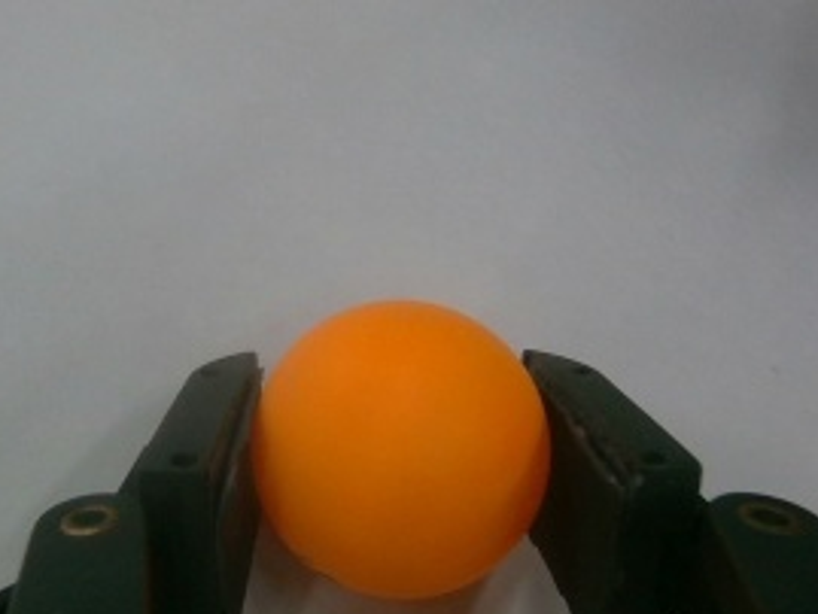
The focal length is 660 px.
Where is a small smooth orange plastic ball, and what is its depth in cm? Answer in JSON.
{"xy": [399, 448], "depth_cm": 7.0}
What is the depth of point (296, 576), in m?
0.102
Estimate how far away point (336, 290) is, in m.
0.131
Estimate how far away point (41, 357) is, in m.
0.119
